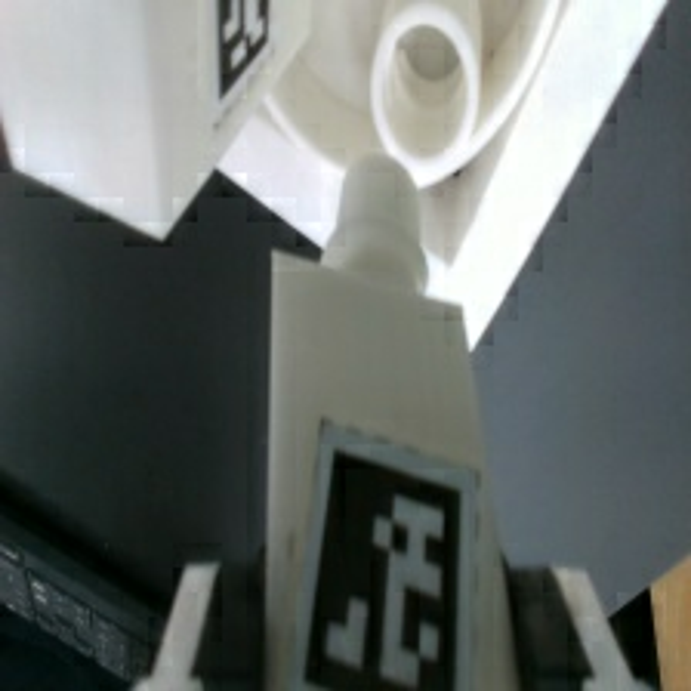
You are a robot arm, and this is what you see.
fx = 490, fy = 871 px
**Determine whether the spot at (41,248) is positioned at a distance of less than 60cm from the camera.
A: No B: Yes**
B

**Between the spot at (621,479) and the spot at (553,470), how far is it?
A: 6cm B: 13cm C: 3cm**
C

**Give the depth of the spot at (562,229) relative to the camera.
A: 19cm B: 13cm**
A

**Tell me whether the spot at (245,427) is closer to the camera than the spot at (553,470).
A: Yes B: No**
B

